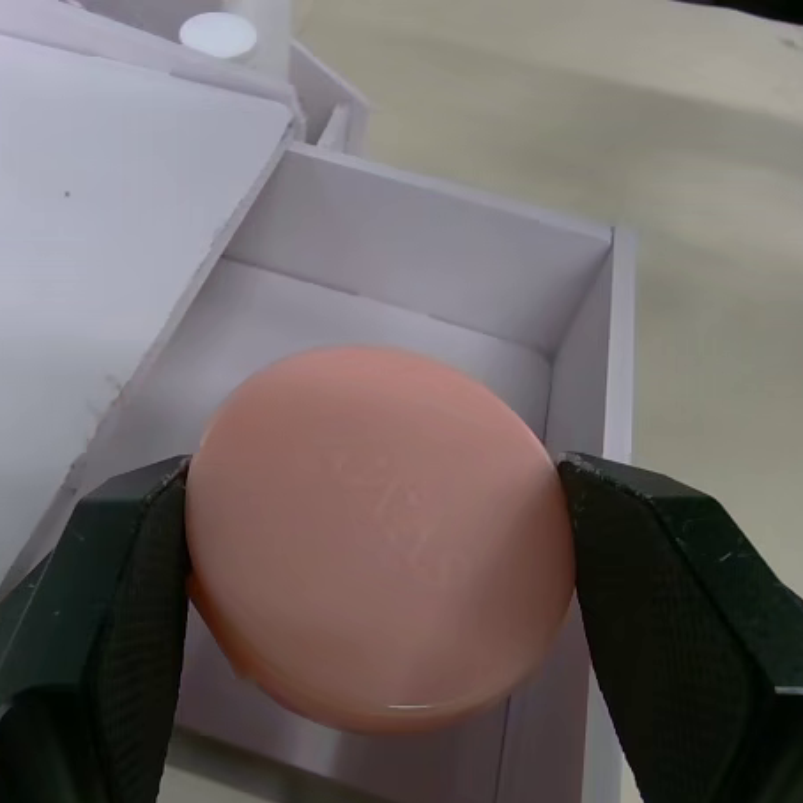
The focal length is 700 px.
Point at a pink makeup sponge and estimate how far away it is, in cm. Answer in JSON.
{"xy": [381, 538], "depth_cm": 9.1}
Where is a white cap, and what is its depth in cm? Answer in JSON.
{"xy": [229, 39], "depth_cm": 20.1}
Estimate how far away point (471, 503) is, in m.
0.095
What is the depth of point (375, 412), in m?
0.101
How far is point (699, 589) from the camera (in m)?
0.063
